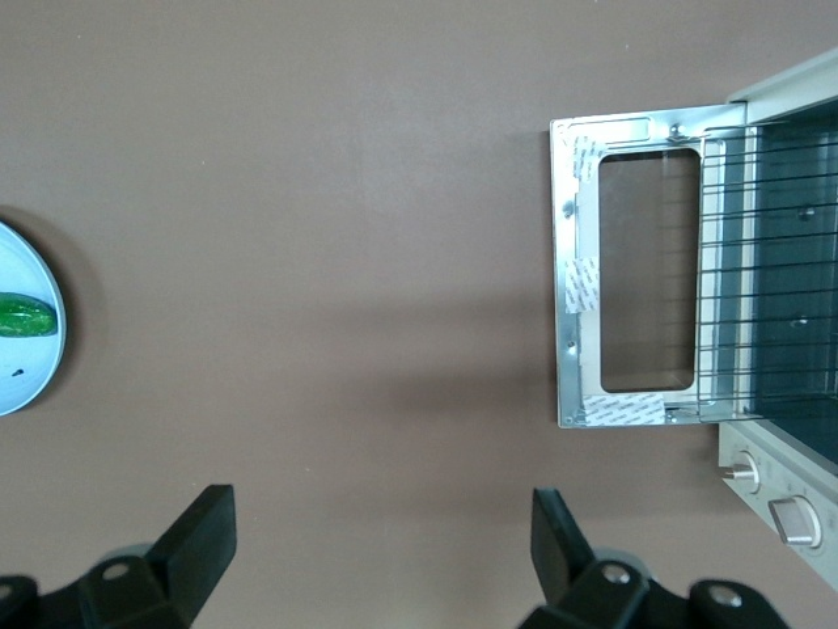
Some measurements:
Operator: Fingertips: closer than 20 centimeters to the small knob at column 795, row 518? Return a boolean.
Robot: False
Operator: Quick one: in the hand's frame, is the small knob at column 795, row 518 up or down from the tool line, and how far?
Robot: Down 12.5 centimeters
